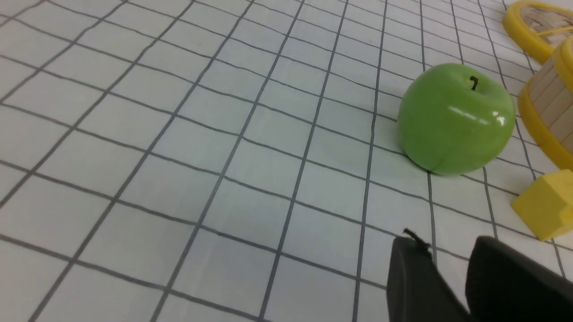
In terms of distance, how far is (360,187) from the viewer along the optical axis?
286 mm

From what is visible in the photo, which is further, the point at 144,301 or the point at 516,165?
the point at 516,165

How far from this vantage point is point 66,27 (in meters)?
0.321

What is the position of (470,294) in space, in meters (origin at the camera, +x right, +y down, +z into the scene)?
(0.049, 0.035, 0.110)

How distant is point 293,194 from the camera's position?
26.5cm

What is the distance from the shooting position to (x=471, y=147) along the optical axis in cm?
28.2

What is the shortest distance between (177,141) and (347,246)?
130mm

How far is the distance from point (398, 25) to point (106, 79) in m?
0.343

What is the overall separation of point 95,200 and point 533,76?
443 millimetres

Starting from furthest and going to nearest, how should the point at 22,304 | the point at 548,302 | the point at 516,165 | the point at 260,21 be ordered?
the point at 260,21 > the point at 516,165 > the point at 22,304 > the point at 548,302

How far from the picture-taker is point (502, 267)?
0.323 ft

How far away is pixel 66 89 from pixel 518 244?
33.4 centimetres

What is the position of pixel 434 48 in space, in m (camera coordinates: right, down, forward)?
(0.169, -0.137, 0.472)

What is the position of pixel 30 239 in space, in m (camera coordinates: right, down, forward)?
(-0.130, 0.037, 0.204)

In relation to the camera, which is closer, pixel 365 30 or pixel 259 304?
pixel 259 304

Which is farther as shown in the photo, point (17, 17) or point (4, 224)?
point (17, 17)

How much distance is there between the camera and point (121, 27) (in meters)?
0.337

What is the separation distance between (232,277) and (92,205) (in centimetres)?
8.7

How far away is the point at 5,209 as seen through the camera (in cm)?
21.1

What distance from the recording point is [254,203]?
25.2 centimetres

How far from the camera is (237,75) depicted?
335 mm

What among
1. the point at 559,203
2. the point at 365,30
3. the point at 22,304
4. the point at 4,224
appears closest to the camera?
the point at 22,304

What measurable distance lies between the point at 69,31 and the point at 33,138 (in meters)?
0.117
